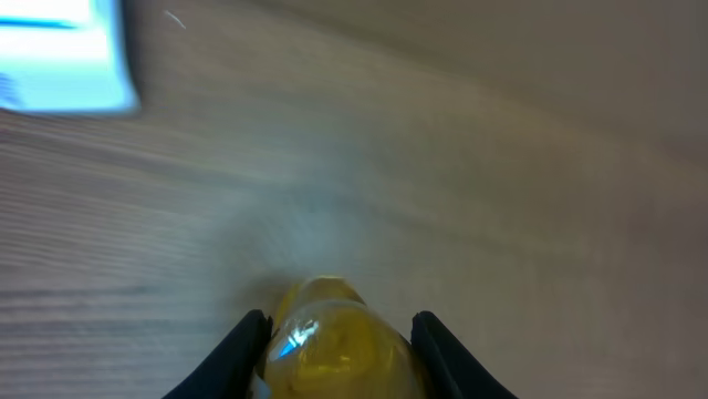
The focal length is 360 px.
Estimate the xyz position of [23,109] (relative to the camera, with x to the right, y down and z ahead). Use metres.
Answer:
(-0.253, -0.068, 0.275)

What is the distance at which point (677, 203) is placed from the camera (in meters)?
0.454

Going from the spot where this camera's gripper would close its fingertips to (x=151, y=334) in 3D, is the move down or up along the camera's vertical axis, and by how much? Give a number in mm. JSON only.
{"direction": "down", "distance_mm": 67}

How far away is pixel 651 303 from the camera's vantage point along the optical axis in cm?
40.7

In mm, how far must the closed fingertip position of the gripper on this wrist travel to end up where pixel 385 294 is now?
237

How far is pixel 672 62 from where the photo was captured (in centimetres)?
51.1

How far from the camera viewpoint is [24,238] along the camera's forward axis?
25.8 cm

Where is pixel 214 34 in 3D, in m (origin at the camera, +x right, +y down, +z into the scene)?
(-0.127, -0.151, 0.331)

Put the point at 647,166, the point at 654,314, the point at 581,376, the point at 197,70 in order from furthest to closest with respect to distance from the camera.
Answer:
the point at 647,166, the point at 654,314, the point at 581,376, the point at 197,70

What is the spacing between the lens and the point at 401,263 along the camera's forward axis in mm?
334

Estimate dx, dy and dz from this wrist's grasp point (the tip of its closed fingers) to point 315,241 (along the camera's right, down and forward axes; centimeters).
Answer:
(-3.1, 0.3, 22.1)

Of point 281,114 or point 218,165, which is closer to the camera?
point 218,165

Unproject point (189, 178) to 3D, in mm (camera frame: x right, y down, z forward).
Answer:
(-134, -16, 298)

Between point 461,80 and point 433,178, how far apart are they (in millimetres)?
124

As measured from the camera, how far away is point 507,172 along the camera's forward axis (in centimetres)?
39.0

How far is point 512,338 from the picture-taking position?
349 mm

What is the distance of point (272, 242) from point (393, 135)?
0.157m

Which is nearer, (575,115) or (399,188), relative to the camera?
(399,188)

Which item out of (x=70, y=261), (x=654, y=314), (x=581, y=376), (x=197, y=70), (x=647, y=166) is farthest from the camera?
(x=647, y=166)

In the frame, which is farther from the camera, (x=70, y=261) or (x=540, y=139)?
(x=540, y=139)

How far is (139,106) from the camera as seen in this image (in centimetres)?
29.9

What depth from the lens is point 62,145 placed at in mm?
277

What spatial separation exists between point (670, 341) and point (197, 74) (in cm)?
57.4

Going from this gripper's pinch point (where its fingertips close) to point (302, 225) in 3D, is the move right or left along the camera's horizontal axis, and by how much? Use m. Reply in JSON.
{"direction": "left", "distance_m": 0.042}

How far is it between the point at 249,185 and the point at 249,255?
0.196ft

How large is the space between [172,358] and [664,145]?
0.614 meters

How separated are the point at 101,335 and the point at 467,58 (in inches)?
17.10
